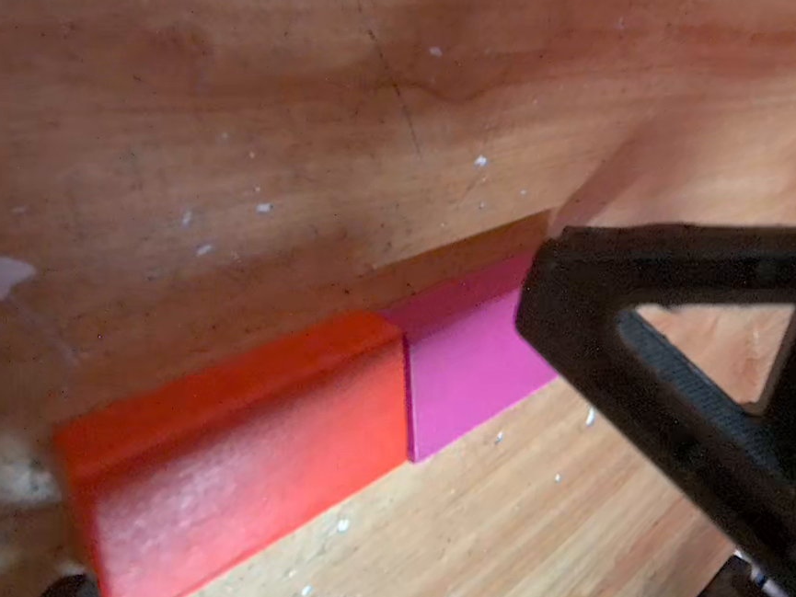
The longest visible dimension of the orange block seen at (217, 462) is 5.7 cm.
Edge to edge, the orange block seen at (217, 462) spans 3.0 cm.
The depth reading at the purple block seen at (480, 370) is 13.4 cm.
